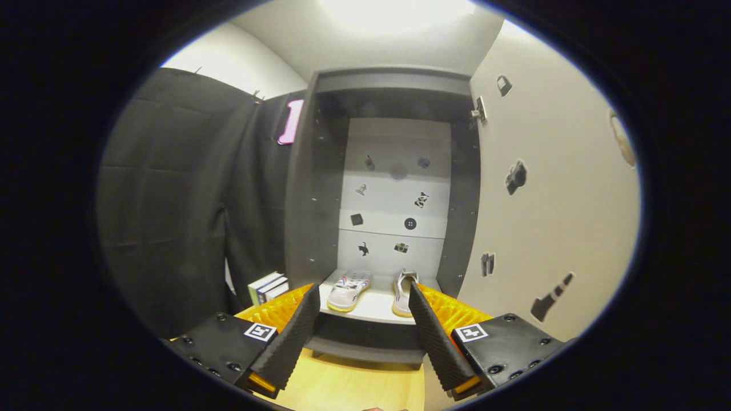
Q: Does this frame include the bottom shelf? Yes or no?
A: Yes.
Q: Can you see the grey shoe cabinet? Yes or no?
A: Yes.
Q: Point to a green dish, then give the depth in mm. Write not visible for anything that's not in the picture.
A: not visible
